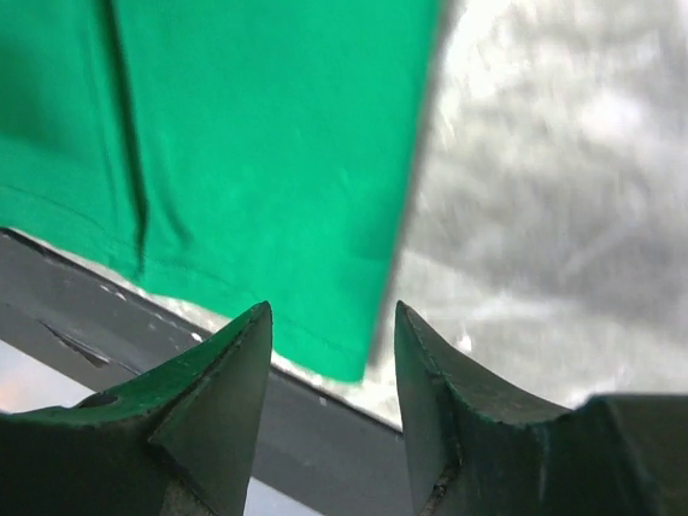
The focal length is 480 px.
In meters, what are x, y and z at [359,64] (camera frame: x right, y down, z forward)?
(0.005, -0.059, 0.144)

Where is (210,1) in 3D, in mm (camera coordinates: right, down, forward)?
(-43, -82, 151)

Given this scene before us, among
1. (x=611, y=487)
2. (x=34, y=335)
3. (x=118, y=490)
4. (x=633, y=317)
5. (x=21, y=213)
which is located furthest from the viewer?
(x=34, y=335)

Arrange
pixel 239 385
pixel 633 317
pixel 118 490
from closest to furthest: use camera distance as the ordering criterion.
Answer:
pixel 118 490 < pixel 239 385 < pixel 633 317

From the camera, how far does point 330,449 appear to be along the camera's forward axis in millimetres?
272

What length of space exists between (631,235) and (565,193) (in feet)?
0.079

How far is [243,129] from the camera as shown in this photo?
17.3cm

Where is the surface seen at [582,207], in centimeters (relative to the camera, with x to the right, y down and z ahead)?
(7.4, -1.5, 14.5)

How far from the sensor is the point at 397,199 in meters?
0.166

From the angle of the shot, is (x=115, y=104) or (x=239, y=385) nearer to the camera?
(x=239, y=385)

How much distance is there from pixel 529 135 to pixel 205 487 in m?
0.124

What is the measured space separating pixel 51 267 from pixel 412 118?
246 millimetres

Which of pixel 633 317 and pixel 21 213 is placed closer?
pixel 633 317

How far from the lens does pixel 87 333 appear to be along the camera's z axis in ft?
0.999

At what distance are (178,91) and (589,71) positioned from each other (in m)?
0.137

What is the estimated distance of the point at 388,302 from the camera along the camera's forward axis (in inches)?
7.77

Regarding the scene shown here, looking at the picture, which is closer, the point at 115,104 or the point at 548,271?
the point at 548,271

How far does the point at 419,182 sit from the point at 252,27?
2.93 inches

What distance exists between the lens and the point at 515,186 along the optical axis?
0.150 m

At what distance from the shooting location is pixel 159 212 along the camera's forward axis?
0.209 m

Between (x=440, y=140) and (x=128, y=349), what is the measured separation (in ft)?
0.786

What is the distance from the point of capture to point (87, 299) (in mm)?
287

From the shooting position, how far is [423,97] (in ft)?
0.474
